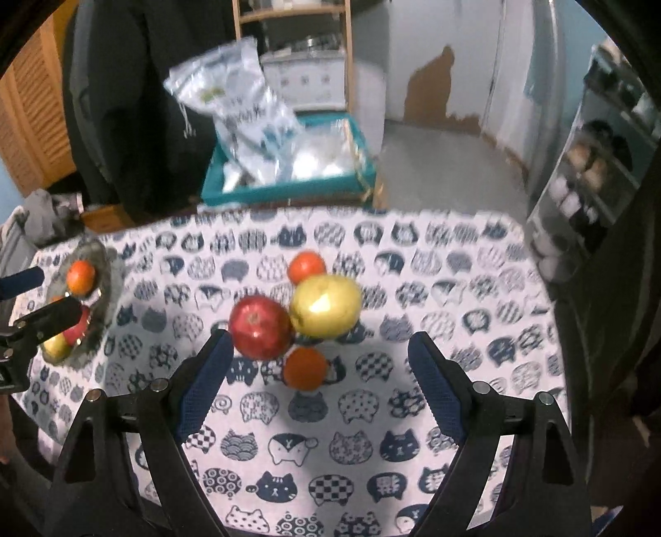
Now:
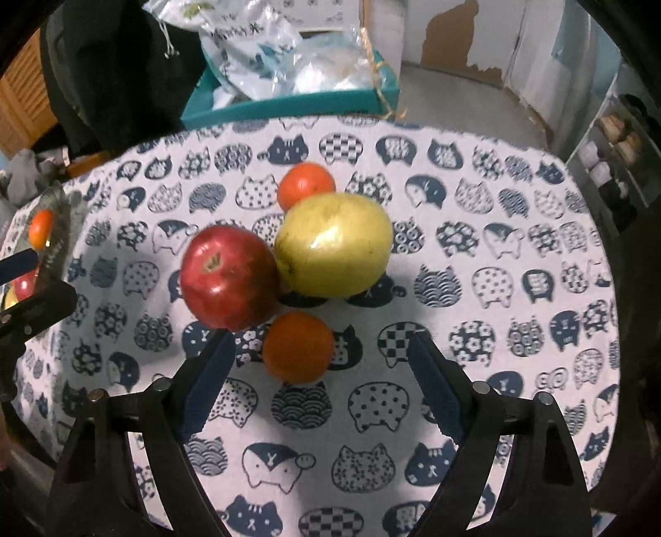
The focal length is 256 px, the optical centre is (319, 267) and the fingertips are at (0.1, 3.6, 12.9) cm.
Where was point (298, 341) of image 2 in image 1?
[306, 366]
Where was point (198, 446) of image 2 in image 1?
[236, 440]
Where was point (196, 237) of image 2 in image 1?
[240, 301]
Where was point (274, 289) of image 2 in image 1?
[288, 334]
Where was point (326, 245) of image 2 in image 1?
[320, 306]
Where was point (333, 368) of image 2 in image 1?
[327, 383]
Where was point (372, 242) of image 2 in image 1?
[348, 305]
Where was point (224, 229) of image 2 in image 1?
[259, 297]
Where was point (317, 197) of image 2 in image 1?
[314, 277]
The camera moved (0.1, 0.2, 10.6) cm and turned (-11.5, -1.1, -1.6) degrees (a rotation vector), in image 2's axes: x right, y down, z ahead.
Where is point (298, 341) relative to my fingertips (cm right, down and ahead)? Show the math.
In image 1: (306, 366)
Lens distortion: too large to triangulate
Depth ≈ 13.7 cm
Right of the camera ≈ -1.2 cm
Down from the camera ≈ 4.1 cm
From the fingertips = (right, down, depth) - fingertips = (-1.2, 4.1, 13.7) - (0.1, 3.6, 12.9) = (-1.3, 0.5, 0.8) cm
Between the fingers? maybe
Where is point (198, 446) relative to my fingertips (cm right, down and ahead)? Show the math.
In image 1: (236, 440)
Lens distortion: noticeable, but triangulation still works here
With the camera's turn undone = (236, 440) rotated by (11.5, 1.1, 1.6) degrees = (246, 371)
Shift in y = 371 - 446 = -75 px
Pixels from centre = 371 - 267 = 104 px
Depth = (focal length × move down - pixels from centre × move ahead) / shift = (256 × 0.2 - 104 × 10.6) / (-75) = (51.2 - 1102.4) / (-75) = -1051.2 / (-75) = 14.0 cm
Right of the camera ≈ -9.0 cm
Down from the camera ≈ 13.4 cm
From the fingertips = (right, down, depth) - fingertips = (-9.0, 13.4, 14.0) - (0.1, 3.6, 12.9) = (-9.1, 9.8, 1.1) cm
Between the fingers? no
